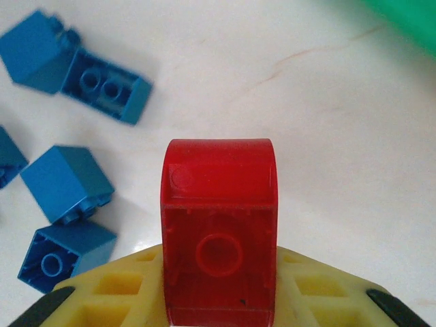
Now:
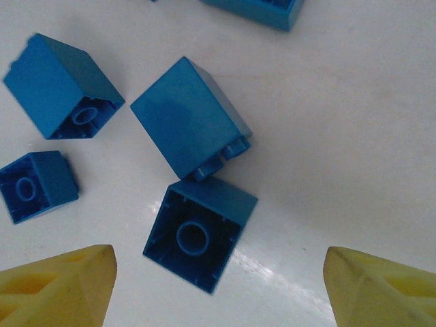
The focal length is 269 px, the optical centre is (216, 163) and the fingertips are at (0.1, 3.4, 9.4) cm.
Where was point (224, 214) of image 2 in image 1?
[69, 249]
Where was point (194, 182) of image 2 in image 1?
[62, 225]
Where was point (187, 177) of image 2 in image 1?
[56, 222]
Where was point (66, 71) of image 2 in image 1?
out of view
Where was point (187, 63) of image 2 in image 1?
[57, 150]
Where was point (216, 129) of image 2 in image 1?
[73, 193]
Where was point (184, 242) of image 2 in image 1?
[47, 268]
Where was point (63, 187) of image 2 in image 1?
out of view
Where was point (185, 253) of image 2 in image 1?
[47, 275]
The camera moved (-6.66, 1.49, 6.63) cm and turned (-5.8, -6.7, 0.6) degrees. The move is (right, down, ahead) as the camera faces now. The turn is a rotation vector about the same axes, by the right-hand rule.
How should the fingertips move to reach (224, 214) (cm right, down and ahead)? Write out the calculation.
Same point in image 1: (69, 249)
Lens distortion: small
With the camera's turn undone = (69, 249) rotated by (5.8, 6.7, -0.6) degrees = (111, 217)
Shift in x = 111 − 224 = -113 px
Pixels from centre = 111 − 216 = -105 px
Depth = (focal length × move right − pixels from centre × move ahead) ÷ shift = (269 × (-6.66) − (-105) × 6.63) ÷ (-113) = (-1791.54 − (-696.15)) ÷ (-113) = -1095.39 ÷ (-113) = 9.7 cm
Right of the camera = (x − centre x) × depth ÷ focal length = (224 − 216) × 9.7 ÷ 269 = 0.3 cm
Down from the camera = (y − centre y) × depth ÷ focal length = (214 − 163) × 9.7 ÷ 269 = 1.8 cm
Offset = (right, down, depth) − fingertips = (0.3, 1.8, 9.7) − (0.1, 3.4, 9.4) = (0.2, -1.6, 0.3) cm
Between the fingers? maybe
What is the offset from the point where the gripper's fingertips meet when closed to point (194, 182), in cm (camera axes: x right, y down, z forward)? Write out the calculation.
Same point in image 1: (62, 225)
Lens distortion: small
With the camera's turn undone = (62, 225) rotated by (5.8, 6.7, -0.6) degrees = (104, 196)
Shift in x = 104 − 194 = -90 px
Pixels from centre = 104 − 216 = -112 px
Depth = (focal length × move right − pixels from centre × move ahead) ÷ shift = (269 × (-6.66) − (-112) × 6.63) ÷ (-90) = (-1791.54 − (-742.56)) ÷ (-90) = -1048.98 ÷ (-90) = 11.7 cm
Right of the camera = (x − centre x) × depth ÷ focal length = (194 − 216) × 11.7 ÷ 269 = -1.0 cm
Down from the camera = (y − centre y) × depth ÷ focal length = (182 − 163) × 11.7 ÷ 269 = 0.8 cm
Offset = (right, down, depth) − fingertips = (-1.0, 0.8, 11.7) − (0.1, 3.4, 9.4) = (-1.1, -2.6, 2.3) cm
Between the fingers? no
